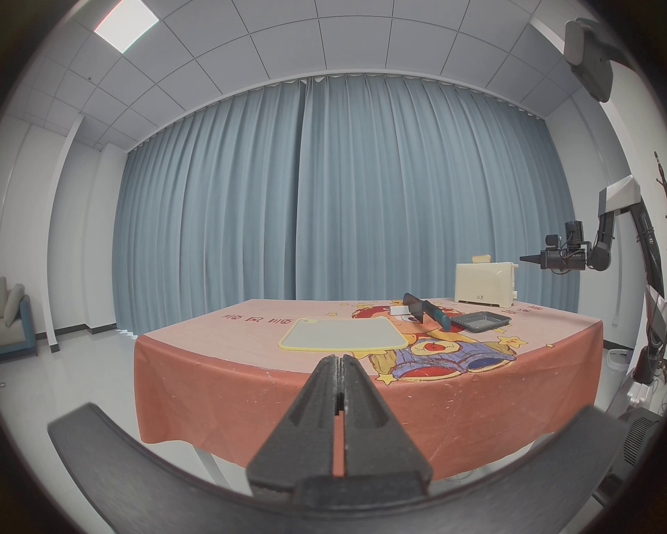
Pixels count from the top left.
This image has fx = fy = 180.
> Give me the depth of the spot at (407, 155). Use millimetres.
1256
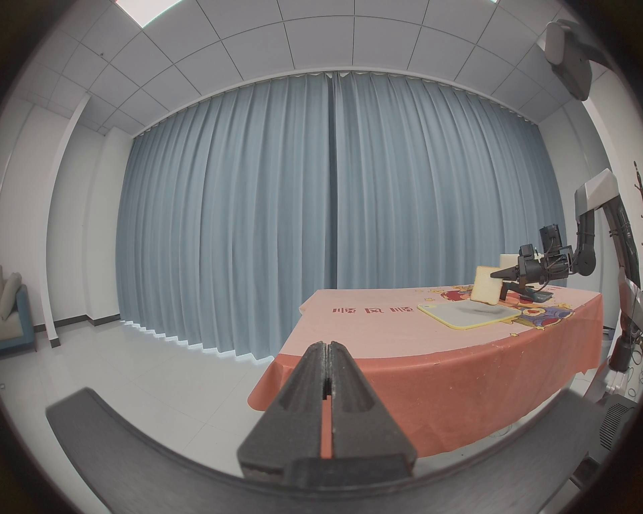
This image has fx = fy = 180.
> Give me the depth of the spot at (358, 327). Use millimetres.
363
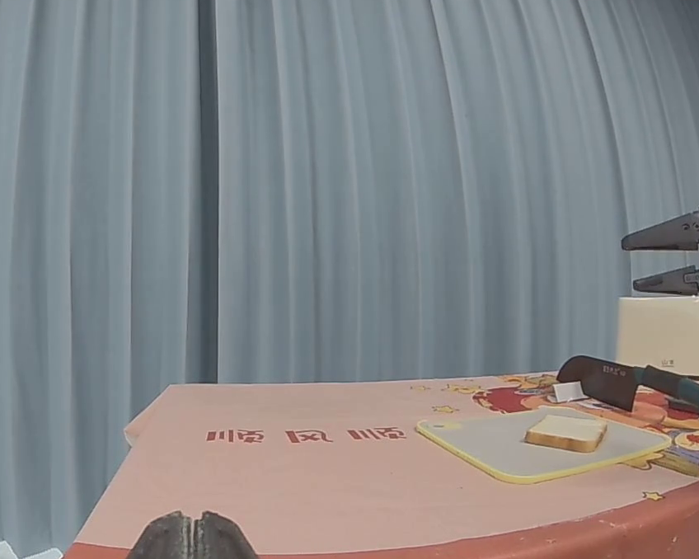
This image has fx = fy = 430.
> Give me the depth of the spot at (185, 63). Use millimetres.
1228
